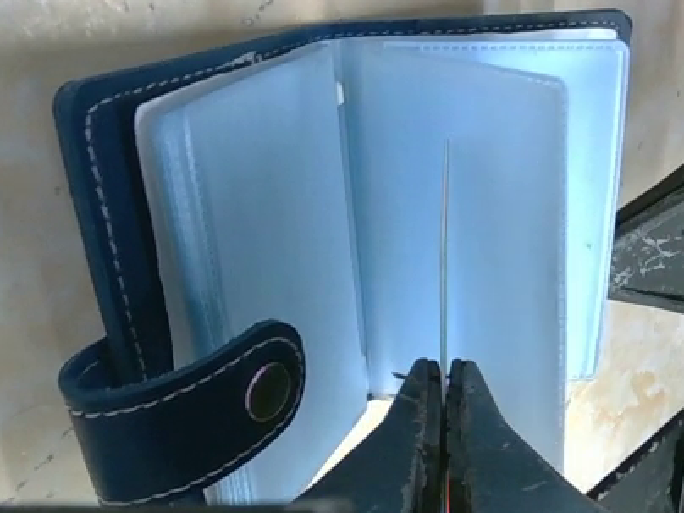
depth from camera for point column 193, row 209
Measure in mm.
roughly 123 mm
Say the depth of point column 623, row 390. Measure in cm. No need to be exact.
roughly 34 cm
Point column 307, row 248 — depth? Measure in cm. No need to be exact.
roughly 15 cm
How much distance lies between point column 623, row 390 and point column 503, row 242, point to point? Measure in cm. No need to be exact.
roughly 22 cm
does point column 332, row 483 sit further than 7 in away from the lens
no
